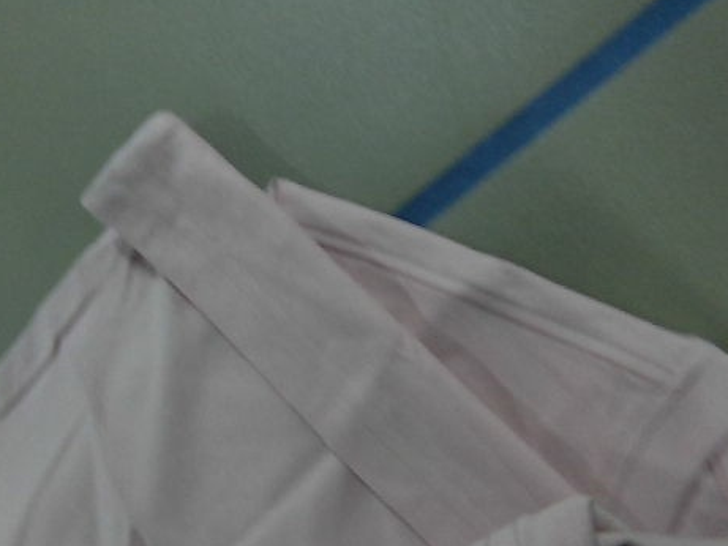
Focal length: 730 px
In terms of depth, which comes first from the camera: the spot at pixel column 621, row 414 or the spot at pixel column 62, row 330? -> The nearer to the camera, of the spot at pixel column 621, row 414 and the spot at pixel column 62, row 330, is the spot at pixel column 621, row 414.
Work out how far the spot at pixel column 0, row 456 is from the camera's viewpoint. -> The camera is separated from the spot at pixel column 0, row 456 by 24.7 centimetres.
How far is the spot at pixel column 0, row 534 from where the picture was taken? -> The spot at pixel column 0, row 534 is at a depth of 24.4 centimetres.
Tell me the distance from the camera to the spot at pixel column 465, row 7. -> The spot at pixel column 465, row 7 has a depth from the camera of 23.0 centimetres.
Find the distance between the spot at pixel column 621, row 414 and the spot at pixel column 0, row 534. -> The segment joining the spot at pixel column 621, row 414 and the spot at pixel column 0, row 534 has a length of 20.8 centimetres.
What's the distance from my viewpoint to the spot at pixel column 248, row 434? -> From where the picture was taken, the spot at pixel column 248, row 434 is about 22.7 centimetres away.
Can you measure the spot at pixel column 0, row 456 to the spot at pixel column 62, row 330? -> The distance of the spot at pixel column 0, row 456 from the spot at pixel column 62, row 330 is about 5.0 centimetres.
